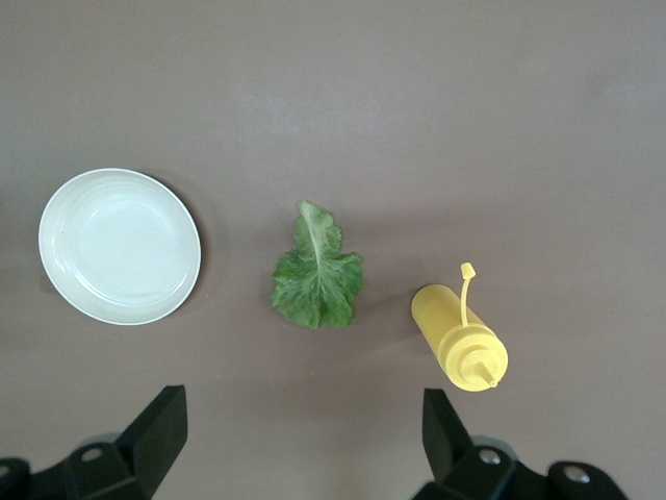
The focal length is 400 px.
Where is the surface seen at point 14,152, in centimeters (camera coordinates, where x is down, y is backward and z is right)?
(-12.2, -49.3, -39.7)

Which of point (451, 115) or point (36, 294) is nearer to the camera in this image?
point (451, 115)

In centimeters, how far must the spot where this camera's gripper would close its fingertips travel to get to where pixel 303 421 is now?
45.7

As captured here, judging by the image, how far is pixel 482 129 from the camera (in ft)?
1.641

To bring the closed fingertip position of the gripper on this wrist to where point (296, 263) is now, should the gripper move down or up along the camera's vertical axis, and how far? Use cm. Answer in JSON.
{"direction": "up", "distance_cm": 4.5}

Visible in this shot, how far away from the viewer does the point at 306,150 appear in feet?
1.642

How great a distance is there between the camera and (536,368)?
1.872ft

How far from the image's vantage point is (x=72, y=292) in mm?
514

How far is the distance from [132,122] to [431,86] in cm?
36.7

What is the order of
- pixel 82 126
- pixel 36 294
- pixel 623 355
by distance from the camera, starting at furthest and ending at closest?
1. pixel 623 355
2. pixel 36 294
3. pixel 82 126

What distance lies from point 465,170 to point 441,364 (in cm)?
24.8

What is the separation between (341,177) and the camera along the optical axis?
509mm

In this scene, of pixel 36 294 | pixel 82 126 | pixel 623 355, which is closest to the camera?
pixel 82 126

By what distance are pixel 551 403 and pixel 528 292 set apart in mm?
178

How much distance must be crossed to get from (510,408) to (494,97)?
43.3 cm

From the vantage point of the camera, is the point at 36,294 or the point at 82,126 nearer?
the point at 82,126

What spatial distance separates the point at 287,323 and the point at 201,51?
0.356 metres

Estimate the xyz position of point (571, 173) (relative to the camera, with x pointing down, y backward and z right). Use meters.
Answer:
(-0.101, -0.514, 0.304)

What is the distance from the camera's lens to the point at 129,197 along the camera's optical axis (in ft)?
1.642

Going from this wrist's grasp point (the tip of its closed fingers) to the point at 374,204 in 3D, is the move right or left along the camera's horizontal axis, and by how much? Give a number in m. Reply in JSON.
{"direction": "right", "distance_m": 0.060}

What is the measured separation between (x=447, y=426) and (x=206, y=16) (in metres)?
0.510

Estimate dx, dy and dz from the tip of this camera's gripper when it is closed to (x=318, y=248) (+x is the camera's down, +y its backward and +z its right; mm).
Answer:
(-64, -343, -10)

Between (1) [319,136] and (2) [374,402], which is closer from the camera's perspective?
(1) [319,136]

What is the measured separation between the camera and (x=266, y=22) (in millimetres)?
469

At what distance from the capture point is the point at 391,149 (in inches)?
19.79

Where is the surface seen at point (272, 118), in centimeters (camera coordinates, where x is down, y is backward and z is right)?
(-16.3, -49.1, -7.8)

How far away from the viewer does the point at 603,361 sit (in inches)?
22.49
